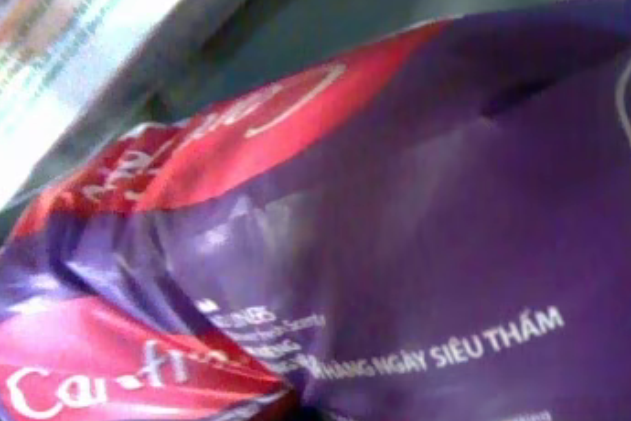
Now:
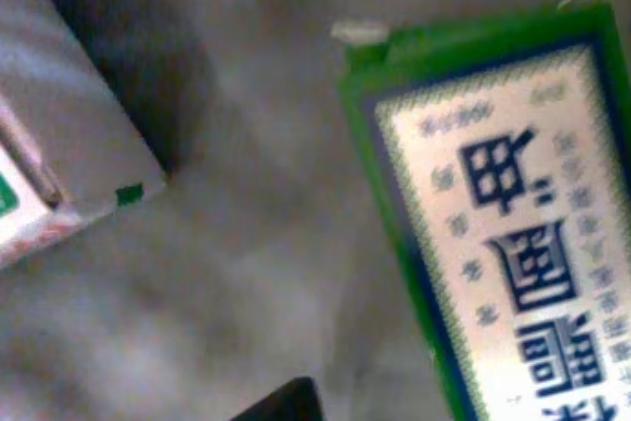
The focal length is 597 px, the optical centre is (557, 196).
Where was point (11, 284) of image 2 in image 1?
out of view
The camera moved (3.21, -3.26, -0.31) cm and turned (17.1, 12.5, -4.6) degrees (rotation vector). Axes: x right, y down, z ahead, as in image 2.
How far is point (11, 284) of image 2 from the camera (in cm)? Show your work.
Same point in image 1: out of view, so can't triangulate
Depth ≈ 10.2 cm
